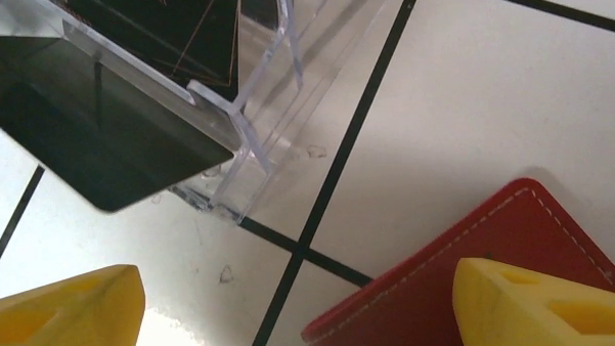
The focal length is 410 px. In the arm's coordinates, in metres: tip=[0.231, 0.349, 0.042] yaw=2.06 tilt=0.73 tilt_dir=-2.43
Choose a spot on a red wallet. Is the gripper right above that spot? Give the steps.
Red wallet: pixel (395, 330)
Going straight down, the gripper lands at: (316, 272)
Error right in the image ≈ 0.023 m
Error up in the image ≈ -0.014 m
Image right, in the arm's axes = (cos(yaw), sin(yaw)) = (cos(2.06), sin(2.06)) = (-0.470, 0.883)
Image up, in the arm's axes = (-sin(yaw), cos(yaw)) = (-0.883, -0.470)
Move = error right * image right + error up * image up = 0.023 * (-0.470, 0.883) + (-0.014) * (-0.883, -0.470) = (0.002, 0.027) m
Target = tip + move = (0.231, 0.349) + (0.002, 0.027) = (0.233, 0.376) m
Length of the move = sqrt(0.002^2 + 0.027^2) = 0.027 m
Lined up (within 0.02 m)? 0.027 >= 0.02, so no
